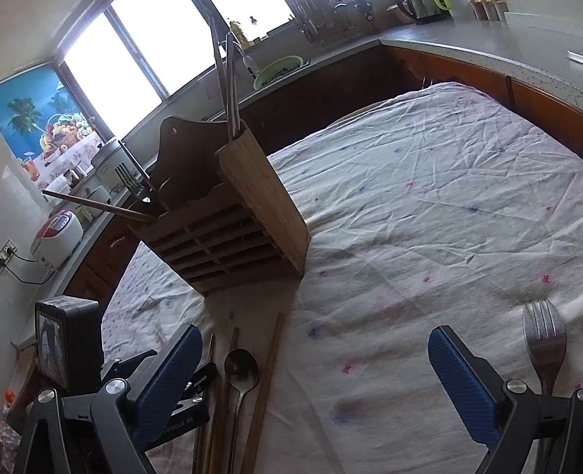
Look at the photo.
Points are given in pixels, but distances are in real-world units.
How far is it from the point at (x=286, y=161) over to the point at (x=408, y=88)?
It's about 854 mm.
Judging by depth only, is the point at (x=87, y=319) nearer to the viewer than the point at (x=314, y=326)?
yes
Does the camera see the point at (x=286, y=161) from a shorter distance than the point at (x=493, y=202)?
no
